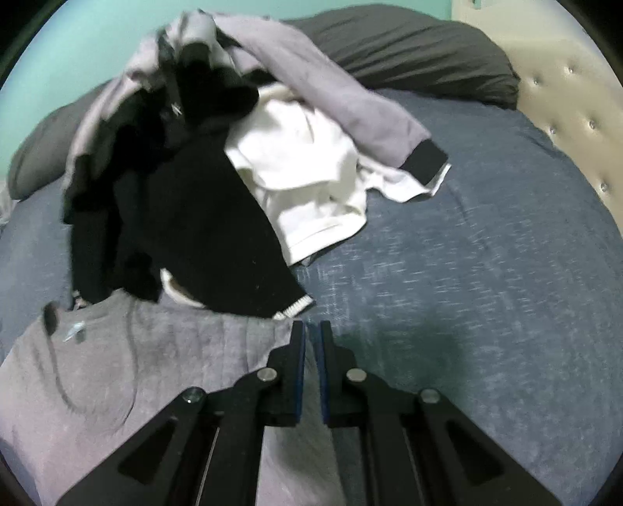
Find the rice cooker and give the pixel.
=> There isn't a rice cooker in this view.
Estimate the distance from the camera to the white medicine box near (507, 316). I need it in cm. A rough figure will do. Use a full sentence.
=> I can't answer that: there isn't a white medicine box in the photo.
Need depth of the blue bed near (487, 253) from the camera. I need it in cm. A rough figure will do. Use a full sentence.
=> In camera coordinates, the blue bed near (487, 253) has a depth of 19 cm.
